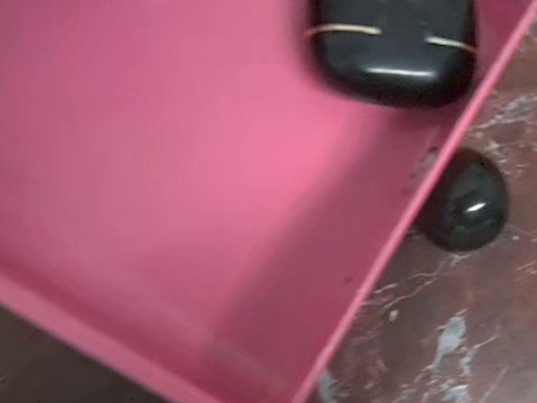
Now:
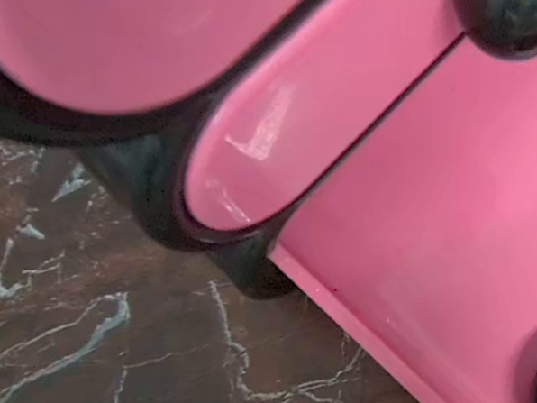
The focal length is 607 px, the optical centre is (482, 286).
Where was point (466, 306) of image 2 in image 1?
[57, 156]
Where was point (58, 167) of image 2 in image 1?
out of view
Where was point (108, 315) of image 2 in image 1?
out of view
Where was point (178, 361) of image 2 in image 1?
out of view
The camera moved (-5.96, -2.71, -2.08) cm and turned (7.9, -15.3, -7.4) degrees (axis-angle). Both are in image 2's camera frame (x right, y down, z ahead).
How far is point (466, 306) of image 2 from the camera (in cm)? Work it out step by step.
Same point in image 1: (57, 156)
Lens distortion: small, but non-square pixels can throw off triangulation
Depth ≈ 21.8 cm
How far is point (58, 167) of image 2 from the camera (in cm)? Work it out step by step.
Same point in image 1: out of view, so can't triangulate
Depth ≈ 23.1 cm
